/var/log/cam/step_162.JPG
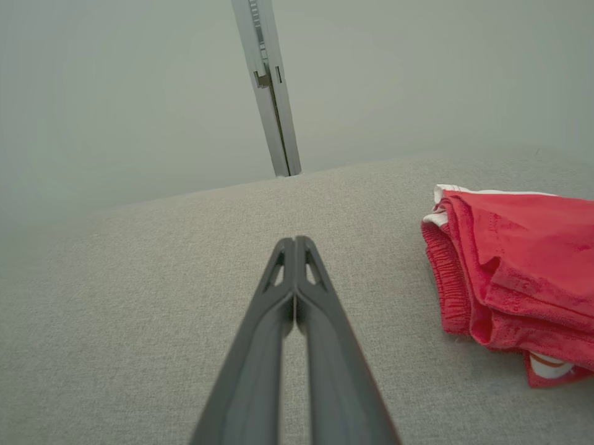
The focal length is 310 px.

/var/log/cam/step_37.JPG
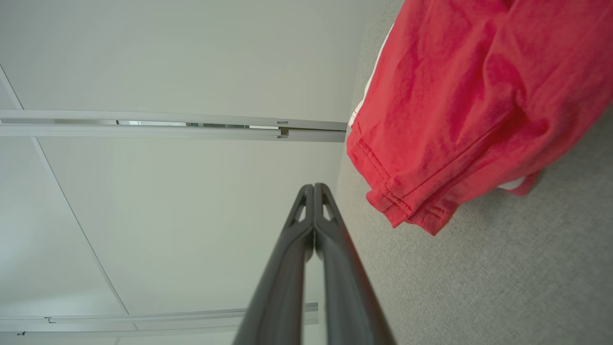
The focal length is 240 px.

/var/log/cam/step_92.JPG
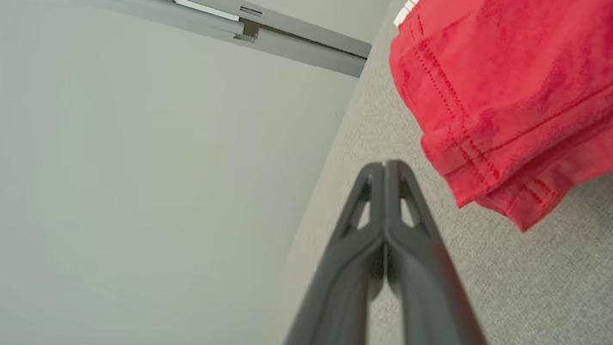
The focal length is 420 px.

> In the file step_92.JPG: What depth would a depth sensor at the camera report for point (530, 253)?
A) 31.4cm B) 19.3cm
B
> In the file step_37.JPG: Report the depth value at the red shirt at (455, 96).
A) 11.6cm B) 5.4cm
A
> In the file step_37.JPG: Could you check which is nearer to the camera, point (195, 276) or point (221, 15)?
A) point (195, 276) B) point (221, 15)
B
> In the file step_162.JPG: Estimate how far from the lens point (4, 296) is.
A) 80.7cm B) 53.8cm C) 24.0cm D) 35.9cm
D
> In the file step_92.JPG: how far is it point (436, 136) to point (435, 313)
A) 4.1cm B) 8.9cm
B
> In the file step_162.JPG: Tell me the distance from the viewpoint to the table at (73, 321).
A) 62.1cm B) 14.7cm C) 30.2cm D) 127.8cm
C
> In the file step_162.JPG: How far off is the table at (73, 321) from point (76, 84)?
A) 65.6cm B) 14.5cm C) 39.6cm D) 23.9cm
A
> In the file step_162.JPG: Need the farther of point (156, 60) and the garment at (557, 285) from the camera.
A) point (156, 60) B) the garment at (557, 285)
A
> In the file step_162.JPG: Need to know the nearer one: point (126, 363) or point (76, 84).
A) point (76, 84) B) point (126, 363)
B
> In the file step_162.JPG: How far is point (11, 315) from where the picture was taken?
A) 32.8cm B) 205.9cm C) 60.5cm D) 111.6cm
A
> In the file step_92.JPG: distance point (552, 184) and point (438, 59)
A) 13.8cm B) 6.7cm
B
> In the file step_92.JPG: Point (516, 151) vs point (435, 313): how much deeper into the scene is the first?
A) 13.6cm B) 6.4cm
B
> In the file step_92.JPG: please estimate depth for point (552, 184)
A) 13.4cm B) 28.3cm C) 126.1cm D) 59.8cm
A
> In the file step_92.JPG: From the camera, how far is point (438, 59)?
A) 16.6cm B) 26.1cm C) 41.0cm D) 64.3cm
A
